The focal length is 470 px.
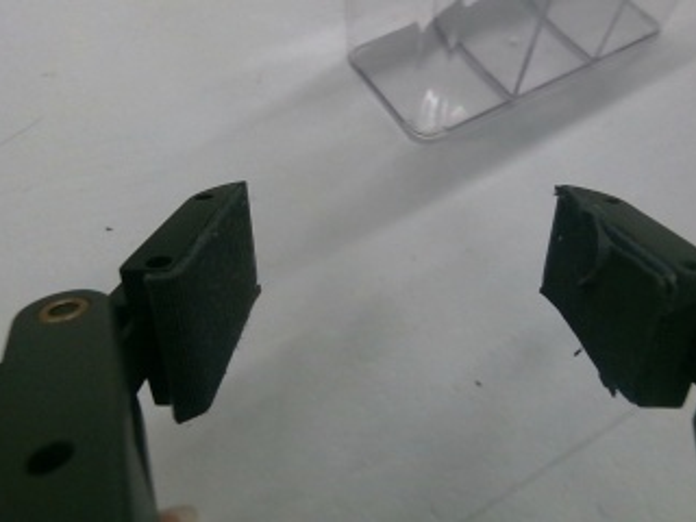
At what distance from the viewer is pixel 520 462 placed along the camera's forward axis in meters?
0.122

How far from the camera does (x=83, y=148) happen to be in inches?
6.93

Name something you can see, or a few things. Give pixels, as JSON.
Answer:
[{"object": "clear box", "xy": [501, 55]}]

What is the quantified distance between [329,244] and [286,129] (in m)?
0.053

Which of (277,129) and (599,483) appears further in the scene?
(277,129)

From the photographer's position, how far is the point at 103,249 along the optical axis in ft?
0.512

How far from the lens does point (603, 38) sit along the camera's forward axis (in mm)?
195

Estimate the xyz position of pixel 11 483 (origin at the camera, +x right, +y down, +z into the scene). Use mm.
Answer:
(-34, 23, 49)

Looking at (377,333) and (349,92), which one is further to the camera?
(349,92)

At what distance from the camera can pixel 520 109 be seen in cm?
17.8

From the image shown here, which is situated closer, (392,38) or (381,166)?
(381,166)

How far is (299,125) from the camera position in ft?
0.585

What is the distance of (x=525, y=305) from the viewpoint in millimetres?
142

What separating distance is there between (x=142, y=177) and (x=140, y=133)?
2.1cm

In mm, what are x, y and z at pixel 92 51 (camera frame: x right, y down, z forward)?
(-107, -88, 202)

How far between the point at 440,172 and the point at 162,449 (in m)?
0.122

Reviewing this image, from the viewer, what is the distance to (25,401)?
0.059 metres

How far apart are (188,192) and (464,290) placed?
99 mm
